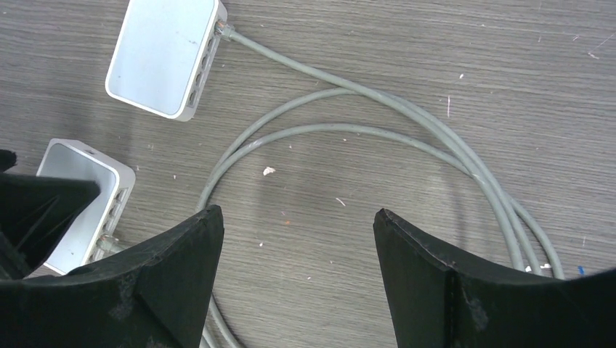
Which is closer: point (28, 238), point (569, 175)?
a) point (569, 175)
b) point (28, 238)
b)
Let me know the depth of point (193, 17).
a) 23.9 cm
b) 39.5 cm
a)
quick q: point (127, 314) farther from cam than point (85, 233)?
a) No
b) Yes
a)
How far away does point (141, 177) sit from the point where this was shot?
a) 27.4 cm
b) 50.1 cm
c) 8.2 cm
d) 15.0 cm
a)
